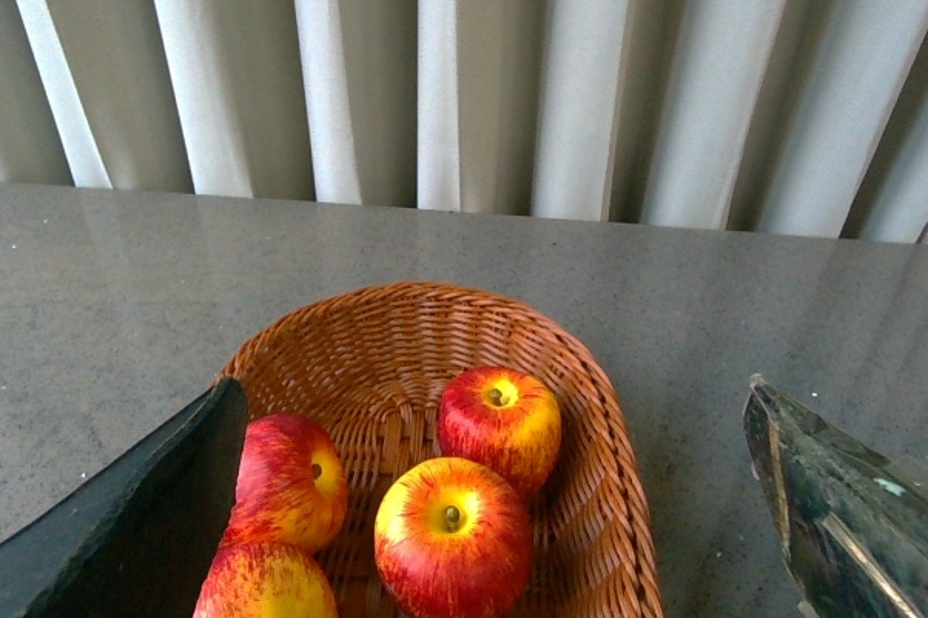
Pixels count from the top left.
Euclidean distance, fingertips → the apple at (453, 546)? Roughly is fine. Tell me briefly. The gap between the jaw tips and the apple at (453, 546) is about 0.19 m.
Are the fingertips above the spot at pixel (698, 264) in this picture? No.
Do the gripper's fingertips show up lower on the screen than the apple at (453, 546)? No.
